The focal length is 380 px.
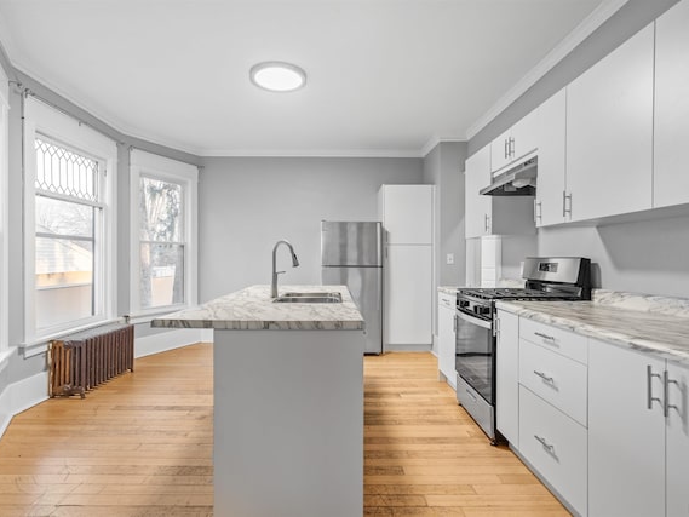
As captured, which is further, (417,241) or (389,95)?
(417,241)

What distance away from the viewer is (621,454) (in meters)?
1.37

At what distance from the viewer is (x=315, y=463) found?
147cm

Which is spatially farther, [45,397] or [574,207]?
[45,397]

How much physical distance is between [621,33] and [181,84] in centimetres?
311

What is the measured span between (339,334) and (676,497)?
115 centimetres

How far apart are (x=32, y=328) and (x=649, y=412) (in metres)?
3.88

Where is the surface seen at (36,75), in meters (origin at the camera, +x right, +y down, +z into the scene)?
(-2.46, -1.46, 3.03)

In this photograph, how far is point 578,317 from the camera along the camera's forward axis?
174 centimetres

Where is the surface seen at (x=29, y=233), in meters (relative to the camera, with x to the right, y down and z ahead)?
(-2.48, -0.20, 2.98)

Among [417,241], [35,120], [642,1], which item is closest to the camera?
[642,1]

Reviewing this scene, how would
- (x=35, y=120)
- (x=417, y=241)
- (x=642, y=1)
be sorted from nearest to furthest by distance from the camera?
(x=642, y=1), (x=35, y=120), (x=417, y=241)

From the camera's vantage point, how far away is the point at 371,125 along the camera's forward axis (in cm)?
419

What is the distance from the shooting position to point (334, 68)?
9.56 ft

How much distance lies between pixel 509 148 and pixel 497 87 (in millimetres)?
724

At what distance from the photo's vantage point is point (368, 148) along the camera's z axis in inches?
199

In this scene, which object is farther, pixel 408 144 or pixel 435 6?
pixel 408 144

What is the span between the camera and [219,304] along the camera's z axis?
1.93 metres

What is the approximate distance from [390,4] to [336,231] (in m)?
2.78

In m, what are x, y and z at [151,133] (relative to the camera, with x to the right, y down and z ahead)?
(-2.28, -1.48, 4.51)

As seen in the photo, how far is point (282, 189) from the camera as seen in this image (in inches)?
206

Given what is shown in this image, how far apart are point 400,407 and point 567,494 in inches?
55.6

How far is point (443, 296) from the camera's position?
3460 millimetres
